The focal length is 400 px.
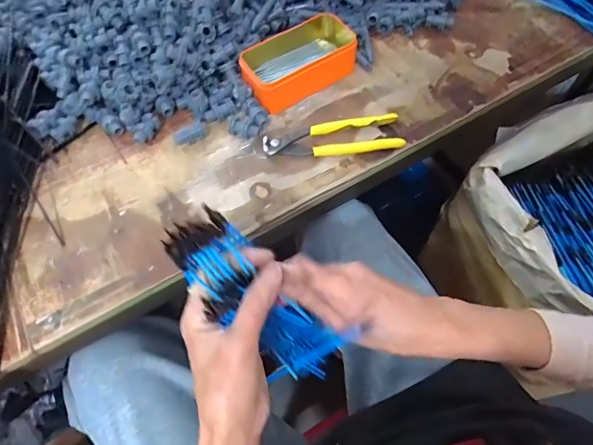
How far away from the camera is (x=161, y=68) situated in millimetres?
482

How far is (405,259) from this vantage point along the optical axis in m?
0.51

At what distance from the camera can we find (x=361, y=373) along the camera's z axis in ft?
1.62

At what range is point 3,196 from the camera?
448 mm

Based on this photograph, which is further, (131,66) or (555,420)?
(131,66)

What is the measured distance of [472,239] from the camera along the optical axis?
58.3 cm

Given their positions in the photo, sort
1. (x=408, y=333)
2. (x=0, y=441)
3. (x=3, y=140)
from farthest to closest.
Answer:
(x=0, y=441) → (x=3, y=140) → (x=408, y=333)

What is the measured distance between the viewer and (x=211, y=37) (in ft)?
1.72

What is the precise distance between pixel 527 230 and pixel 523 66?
0.21m

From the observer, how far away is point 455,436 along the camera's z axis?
43.6cm

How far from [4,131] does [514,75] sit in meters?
0.62

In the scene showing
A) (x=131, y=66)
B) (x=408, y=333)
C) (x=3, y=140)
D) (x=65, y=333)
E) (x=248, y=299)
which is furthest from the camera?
(x=131, y=66)

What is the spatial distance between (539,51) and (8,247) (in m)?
0.69

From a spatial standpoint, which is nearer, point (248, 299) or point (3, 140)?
point (248, 299)

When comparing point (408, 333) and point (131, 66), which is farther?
point (131, 66)

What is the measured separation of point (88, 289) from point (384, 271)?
0.33 metres

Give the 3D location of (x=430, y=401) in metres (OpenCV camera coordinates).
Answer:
(0.150, 0.201, 0.452)

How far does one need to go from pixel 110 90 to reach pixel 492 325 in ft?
1.62

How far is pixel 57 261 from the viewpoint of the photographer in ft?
1.44

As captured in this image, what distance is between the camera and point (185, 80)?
50.3cm

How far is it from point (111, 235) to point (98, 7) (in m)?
0.29

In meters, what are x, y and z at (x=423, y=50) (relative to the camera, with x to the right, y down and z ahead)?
(0.173, -0.234, 0.550)

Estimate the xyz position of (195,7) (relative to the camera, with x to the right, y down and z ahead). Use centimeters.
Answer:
(-12.9, -27.4, 51.5)
